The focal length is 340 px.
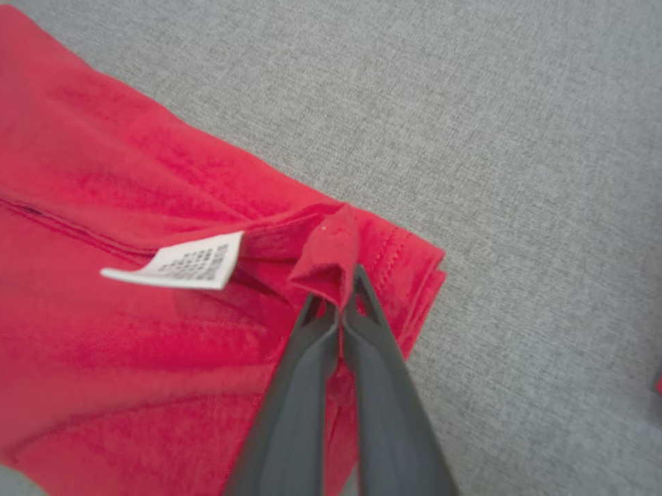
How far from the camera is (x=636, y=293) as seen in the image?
11.6cm

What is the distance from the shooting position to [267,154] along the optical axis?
130 millimetres

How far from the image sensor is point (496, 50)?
0.15 metres

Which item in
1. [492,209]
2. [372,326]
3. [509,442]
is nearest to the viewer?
[372,326]

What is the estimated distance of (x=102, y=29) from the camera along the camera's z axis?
0.15 m

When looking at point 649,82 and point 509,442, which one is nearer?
point 509,442

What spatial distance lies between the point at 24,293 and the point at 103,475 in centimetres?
6.6

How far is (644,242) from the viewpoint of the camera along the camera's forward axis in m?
0.12

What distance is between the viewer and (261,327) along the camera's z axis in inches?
4.32

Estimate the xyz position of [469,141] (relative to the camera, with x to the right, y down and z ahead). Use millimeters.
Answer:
(54, -41, 132)

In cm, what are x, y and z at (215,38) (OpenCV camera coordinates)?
(-5.1, -9.3, 14.8)

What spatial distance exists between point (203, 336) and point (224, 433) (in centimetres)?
3.0

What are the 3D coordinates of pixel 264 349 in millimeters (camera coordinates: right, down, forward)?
(-21, 32, 108)

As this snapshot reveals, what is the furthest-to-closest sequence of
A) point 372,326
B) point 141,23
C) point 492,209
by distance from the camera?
1. point 141,23
2. point 492,209
3. point 372,326

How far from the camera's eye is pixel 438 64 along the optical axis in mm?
144

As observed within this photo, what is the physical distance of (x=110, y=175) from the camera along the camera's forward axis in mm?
120

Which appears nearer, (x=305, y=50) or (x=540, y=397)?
(x=540, y=397)

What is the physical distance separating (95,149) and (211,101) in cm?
4.7

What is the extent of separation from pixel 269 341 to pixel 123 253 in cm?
5.9

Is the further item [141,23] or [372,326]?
[141,23]

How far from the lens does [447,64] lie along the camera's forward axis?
0.14 meters

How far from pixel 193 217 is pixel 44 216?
2.27 inches

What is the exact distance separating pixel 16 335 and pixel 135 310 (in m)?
0.04
